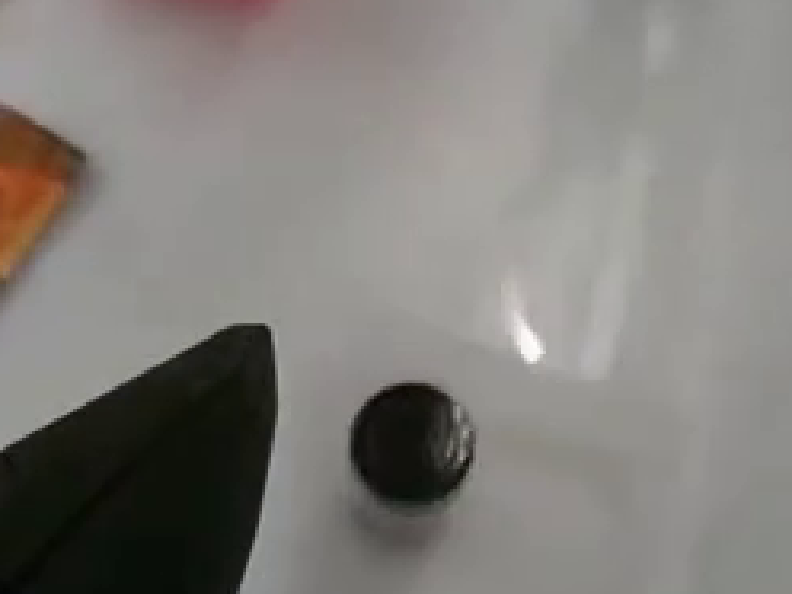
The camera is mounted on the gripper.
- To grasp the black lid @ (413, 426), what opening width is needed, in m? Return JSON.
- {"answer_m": 0.042}
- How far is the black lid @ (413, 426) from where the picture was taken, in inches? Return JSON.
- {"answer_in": 14.4}
